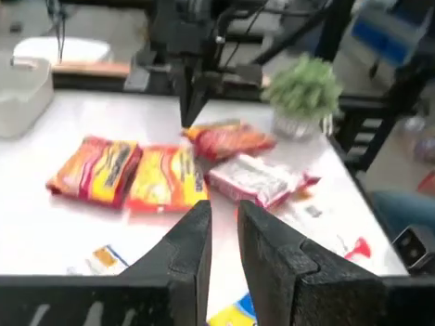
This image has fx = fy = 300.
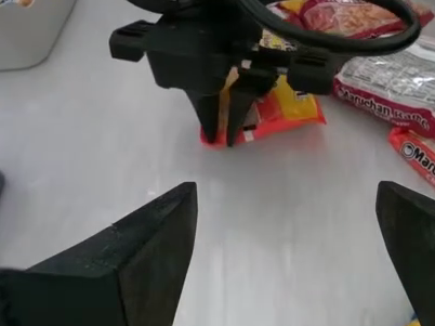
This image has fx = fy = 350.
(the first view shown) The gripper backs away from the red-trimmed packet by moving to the right.
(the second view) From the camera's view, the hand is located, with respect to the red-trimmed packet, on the left.
